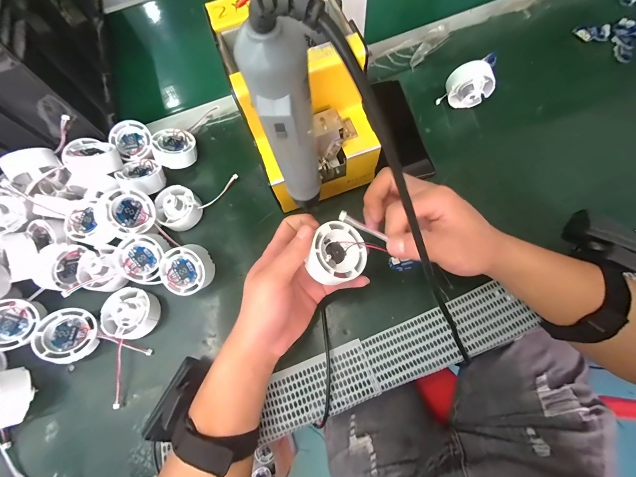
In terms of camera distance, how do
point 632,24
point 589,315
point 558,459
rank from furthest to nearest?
point 632,24 > point 558,459 > point 589,315

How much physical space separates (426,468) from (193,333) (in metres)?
0.36

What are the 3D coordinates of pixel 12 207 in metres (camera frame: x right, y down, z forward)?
(-0.375, -0.039, 0.352)

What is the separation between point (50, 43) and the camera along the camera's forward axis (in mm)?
361

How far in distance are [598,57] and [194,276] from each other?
63.8 cm

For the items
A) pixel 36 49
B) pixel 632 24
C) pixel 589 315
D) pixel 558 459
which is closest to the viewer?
pixel 589 315

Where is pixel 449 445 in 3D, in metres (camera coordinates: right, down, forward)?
(0.184, 0.289, 0.402)

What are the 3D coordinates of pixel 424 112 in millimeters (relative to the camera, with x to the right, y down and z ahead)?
(149, -176, 402)

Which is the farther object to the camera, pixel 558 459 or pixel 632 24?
pixel 632 24

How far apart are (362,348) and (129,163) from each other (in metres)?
0.38

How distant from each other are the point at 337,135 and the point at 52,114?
0.35 m

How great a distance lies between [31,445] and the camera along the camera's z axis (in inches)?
12.05

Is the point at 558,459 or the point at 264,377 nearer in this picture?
the point at 264,377

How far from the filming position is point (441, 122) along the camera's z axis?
40.1 centimetres

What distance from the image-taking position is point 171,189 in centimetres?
37.4

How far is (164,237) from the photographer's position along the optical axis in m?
0.35

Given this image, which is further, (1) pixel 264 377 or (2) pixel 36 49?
(2) pixel 36 49

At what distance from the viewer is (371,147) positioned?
0.30 m

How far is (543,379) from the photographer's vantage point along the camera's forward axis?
0.40 m

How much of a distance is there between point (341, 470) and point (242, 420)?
0.29m

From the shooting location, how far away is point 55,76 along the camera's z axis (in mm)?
339

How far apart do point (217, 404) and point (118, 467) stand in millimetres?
162

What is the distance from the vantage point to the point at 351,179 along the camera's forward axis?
340 mm
